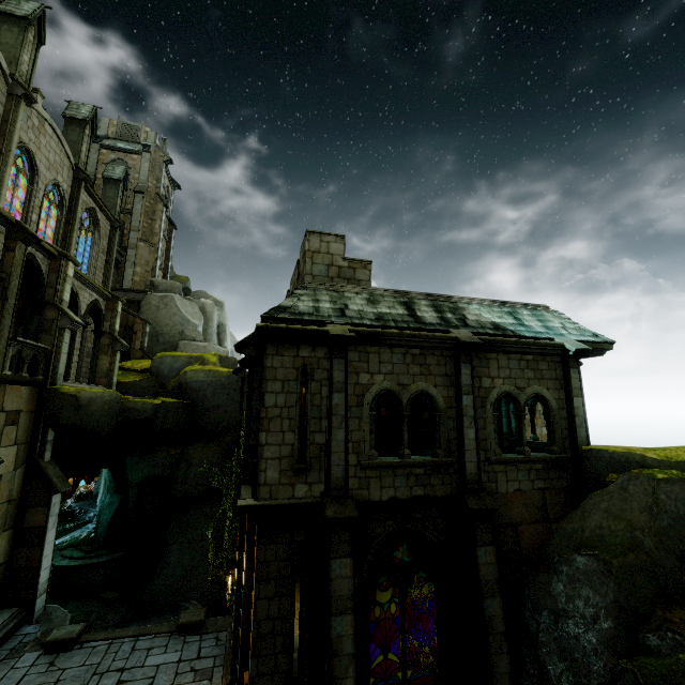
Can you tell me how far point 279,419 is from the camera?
853cm

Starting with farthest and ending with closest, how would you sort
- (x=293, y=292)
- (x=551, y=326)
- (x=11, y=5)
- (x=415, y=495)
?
(x=11, y=5), (x=551, y=326), (x=293, y=292), (x=415, y=495)

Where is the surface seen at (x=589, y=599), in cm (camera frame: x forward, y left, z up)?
(714, -514, -536)

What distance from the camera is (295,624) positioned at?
39.8 ft

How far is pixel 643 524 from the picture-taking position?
7086mm

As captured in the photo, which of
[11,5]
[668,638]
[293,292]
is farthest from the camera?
[11,5]

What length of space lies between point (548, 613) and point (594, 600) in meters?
1.33

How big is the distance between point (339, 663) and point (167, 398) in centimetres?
1676

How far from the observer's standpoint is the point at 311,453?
8.59 m

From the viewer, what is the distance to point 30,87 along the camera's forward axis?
651 inches

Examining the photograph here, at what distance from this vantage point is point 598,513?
8086 mm

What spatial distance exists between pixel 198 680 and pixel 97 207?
27928 millimetres

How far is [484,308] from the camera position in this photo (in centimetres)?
1181

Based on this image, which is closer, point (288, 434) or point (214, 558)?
point (288, 434)

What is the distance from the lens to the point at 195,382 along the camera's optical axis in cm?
2075

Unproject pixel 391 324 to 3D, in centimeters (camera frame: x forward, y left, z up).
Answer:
(976, -139, 50)

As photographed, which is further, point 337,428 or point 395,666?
point 395,666

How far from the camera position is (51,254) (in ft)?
47.4

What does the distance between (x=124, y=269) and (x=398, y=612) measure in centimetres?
3106

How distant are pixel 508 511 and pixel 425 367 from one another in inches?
180

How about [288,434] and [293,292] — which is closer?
[288,434]

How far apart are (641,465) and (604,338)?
459 cm

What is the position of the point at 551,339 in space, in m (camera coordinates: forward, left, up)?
(11.16, -6.82, 0.09)
